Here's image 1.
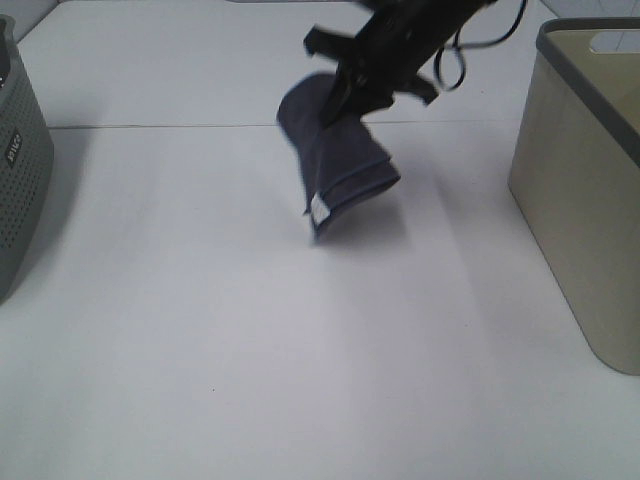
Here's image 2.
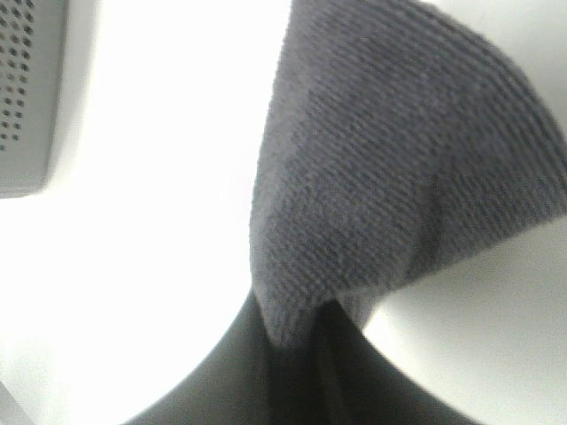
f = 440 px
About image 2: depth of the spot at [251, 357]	8 centimeters.
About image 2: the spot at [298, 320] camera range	10 centimeters.
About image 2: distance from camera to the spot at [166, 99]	35 centimeters.
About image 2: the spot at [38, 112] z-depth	40 centimeters.
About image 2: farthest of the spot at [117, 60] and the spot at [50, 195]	The spot at [50, 195].
